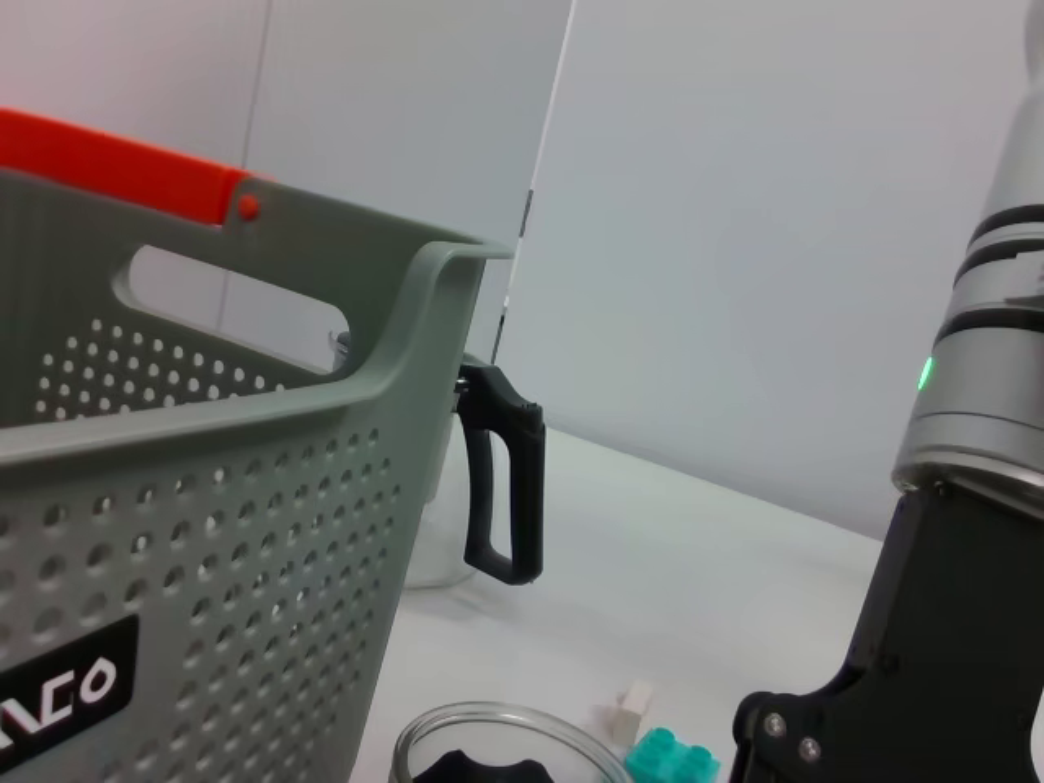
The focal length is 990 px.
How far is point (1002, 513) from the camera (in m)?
0.242
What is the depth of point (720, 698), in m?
0.468
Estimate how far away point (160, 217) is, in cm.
38.4
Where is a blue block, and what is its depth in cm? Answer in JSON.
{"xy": [650, 757], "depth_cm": 38.5}
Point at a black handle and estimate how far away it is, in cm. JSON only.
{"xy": [491, 406], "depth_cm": 48.1}
